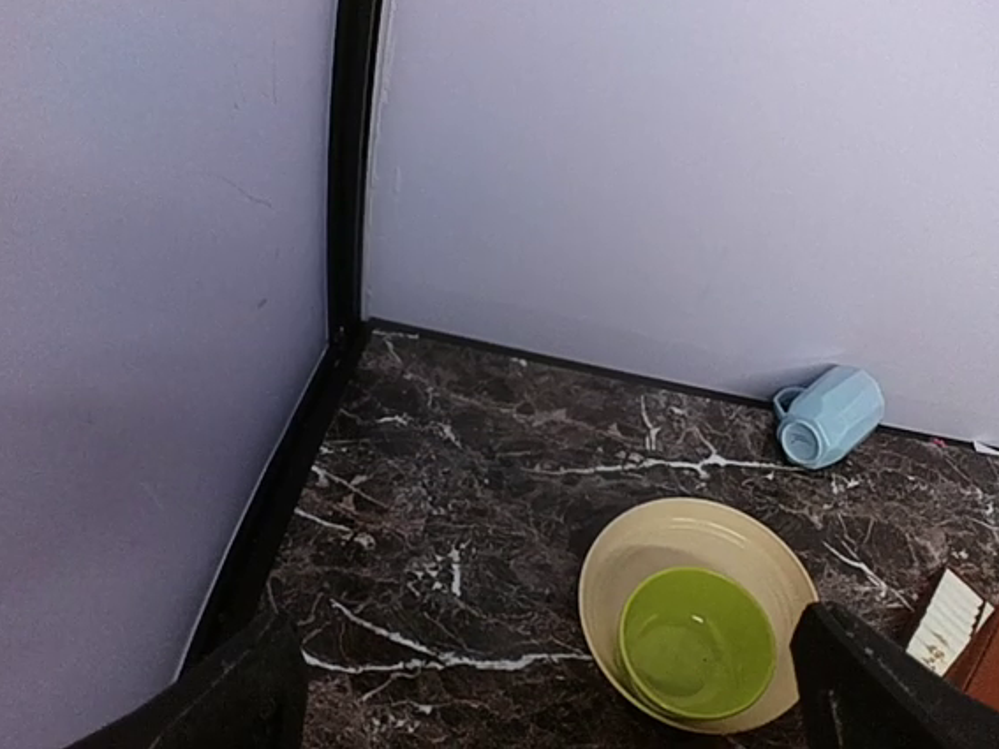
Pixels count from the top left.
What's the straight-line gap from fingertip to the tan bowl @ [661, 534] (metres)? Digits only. 0.396
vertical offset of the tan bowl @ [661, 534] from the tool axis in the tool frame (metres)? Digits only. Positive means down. 0.250
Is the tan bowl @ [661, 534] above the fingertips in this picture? Yes
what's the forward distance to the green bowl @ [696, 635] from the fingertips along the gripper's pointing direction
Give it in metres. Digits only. 0.201
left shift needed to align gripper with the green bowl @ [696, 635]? No
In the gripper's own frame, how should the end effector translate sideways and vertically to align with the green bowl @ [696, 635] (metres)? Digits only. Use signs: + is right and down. [0.110, 0.267]
